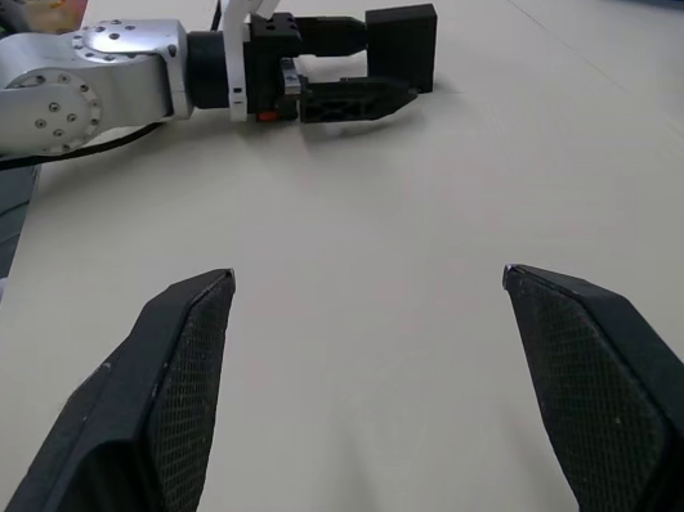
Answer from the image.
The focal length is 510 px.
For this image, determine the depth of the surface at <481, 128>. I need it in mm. 316mm
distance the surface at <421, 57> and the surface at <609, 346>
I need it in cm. 29.4cm
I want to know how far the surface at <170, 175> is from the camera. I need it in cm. 30.3cm
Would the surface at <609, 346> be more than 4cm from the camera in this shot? Yes
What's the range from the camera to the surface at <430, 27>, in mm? 316mm
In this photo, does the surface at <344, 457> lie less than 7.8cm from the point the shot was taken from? No
